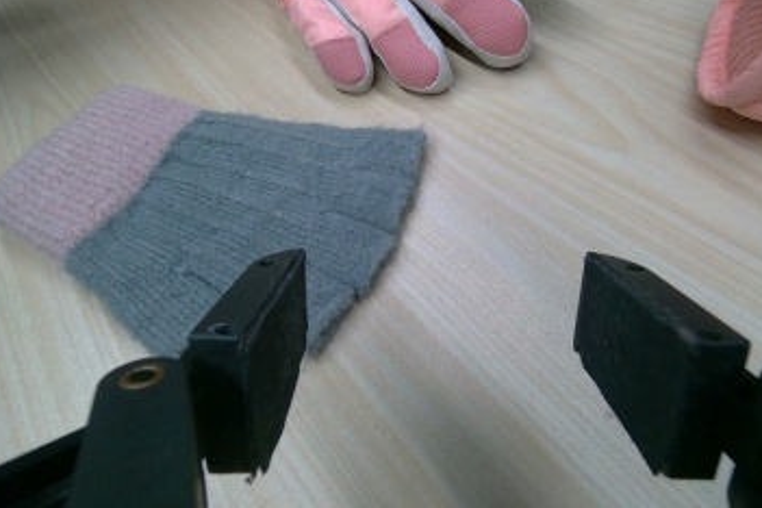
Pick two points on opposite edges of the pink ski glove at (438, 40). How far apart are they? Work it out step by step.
Actual size ≈ 9.8 cm
Opposite edges: (305, 40), (530, 40)
Apparent size = 530 - 305 = 225 px
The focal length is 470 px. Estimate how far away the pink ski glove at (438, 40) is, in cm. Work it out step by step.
Depth = focal length · actual size / apparent size = 470 · 9.8 / 225 = 20.5 cm
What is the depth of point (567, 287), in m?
0.150
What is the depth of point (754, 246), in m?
0.149
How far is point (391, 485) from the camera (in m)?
0.125
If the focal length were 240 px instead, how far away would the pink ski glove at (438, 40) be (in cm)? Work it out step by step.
Depth = focal length · actual size / apparent size = 240 · 9.8 / 225 = 10.5 cm
